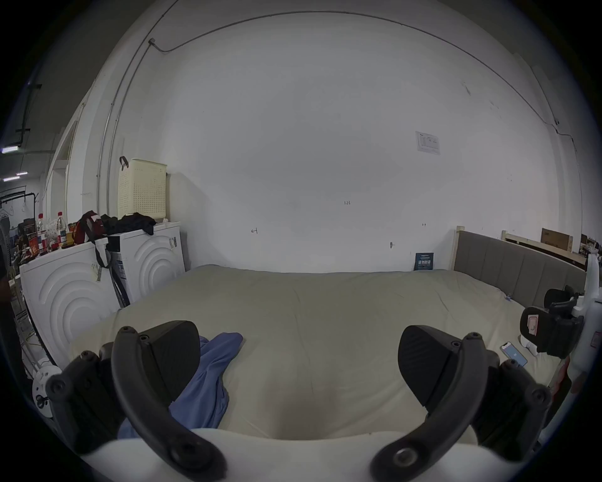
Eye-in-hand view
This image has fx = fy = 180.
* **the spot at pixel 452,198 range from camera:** 1.051 m.
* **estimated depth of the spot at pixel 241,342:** 0.497 m.
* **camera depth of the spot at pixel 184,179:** 1.206 m.
